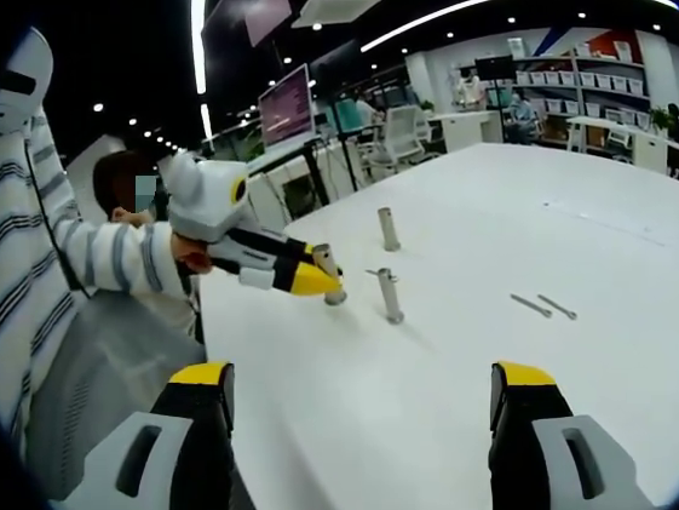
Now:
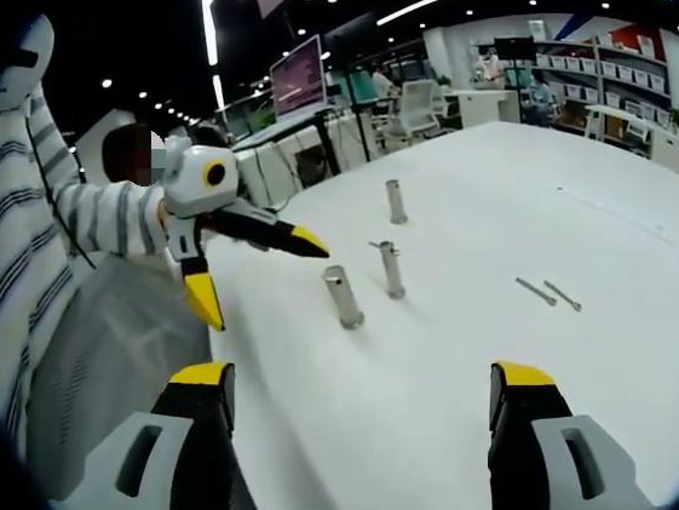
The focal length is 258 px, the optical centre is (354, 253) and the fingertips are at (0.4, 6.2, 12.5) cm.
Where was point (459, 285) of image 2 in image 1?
[455, 306]
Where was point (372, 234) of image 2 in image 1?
[367, 262]
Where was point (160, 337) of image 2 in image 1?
[155, 368]
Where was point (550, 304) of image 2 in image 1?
[545, 316]
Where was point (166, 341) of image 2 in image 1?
[161, 371]
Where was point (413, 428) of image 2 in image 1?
[417, 442]
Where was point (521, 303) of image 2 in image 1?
[516, 317]
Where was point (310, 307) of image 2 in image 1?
[310, 333]
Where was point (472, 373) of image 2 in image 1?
[470, 388]
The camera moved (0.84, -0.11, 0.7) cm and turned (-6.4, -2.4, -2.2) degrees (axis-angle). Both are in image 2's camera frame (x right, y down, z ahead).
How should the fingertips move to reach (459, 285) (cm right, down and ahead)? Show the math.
Match in image 1: (455, 306)
Lens distortion: small
Corrected for the turn = (455, 306) rotated by (6.4, 2.4, 2.2) degrees = (464, 281)
Disparity in x = 464 - 459 = 5 px, too small to triangulate
Depth by eye: about 24.9 cm
Right of the camera: about 10.8 cm
Down from the camera: about 3.3 cm
Offset = (right, down, depth) - fingertips = (10.8, 3.3, 24.9) - (0.4, 6.2, 12.5) = (10.4, -2.9, 12.4) cm
Is that point where the fingertips would close? no
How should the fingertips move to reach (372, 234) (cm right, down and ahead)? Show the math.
Match in image 1: (367, 262)
Lens distortion: small
Corrected for the turn = (367, 262) rotated by (6.4, 2.4, 2.2) degrees = (378, 234)
Disparity in x = 378 - 372 = 6 px, too small to triangulate
Depth by eye: about 37.4 cm
Right of the camera = (x - centre x) * depth / focal length = (372 - 354) * 37.4 / 258 = 2.6 cm
Down from the camera = (y - centre y) * depth / focal length = (234 - 253) * 37.4 / 258 = -2.8 cm
Offset = (right, down, depth) - fingertips = (2.6, -2.8, 37.4) - (0.4, 6.2, 12.5) = (2.2, -9.0, 24.9) cm
Is that point where the fingertips would close? no
